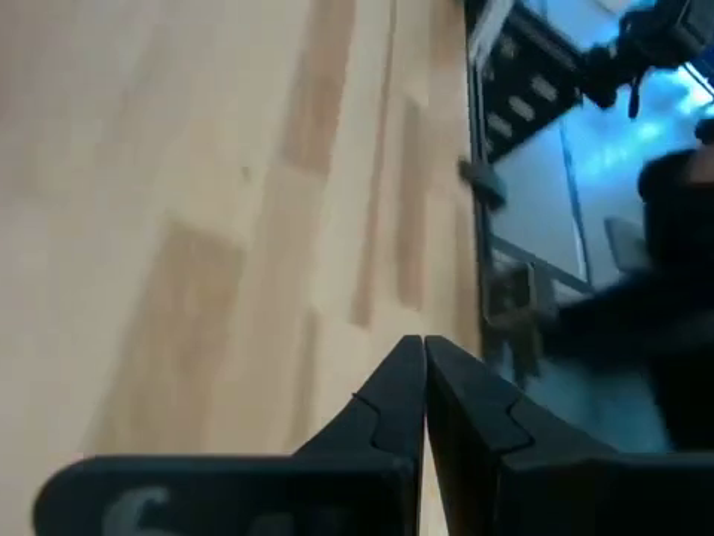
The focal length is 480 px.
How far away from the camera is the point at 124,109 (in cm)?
28.1

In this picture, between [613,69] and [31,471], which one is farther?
[613,69]

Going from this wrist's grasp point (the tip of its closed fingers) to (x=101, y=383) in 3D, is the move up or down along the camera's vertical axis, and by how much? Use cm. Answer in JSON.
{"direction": "down", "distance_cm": 3.2}

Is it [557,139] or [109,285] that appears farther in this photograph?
[557,139]

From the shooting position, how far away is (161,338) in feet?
0.791

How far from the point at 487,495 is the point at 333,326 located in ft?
0.776

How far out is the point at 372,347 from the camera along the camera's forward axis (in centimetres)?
30.7

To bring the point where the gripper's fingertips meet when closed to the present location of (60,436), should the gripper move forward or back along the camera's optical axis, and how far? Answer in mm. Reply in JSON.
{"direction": "forward", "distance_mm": 95}

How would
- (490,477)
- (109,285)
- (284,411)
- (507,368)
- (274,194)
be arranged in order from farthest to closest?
(507,368), (274,194), (284,411), (109,285), (490,477)

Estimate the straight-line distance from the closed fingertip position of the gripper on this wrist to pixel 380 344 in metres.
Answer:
0.204

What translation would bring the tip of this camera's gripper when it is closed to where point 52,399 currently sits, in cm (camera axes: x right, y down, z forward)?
(-14.4, 3.5, 9.9)

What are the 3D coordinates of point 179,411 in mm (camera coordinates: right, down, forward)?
(-84, 68, 232)

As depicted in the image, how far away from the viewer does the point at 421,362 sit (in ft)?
0.291

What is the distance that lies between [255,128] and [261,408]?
18.3 centimetres

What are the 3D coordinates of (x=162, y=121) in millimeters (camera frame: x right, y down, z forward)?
(-115, -87, 291)

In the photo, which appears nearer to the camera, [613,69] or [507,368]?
[507,368]

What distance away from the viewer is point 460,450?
0.244ft

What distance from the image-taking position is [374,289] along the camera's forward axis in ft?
1.073

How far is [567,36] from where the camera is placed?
67.5cm

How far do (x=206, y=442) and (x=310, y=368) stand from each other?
69 millimetres

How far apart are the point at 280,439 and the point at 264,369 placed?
0.123ft

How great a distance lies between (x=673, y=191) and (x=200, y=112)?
2.098 feet

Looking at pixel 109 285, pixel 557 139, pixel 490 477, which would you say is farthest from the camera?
pixel 557 139

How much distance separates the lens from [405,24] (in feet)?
1.608

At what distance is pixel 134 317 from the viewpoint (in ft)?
0.782

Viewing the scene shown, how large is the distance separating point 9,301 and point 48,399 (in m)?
0.046

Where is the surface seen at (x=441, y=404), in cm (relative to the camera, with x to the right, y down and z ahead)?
(1.5, 2.4, 8.4)
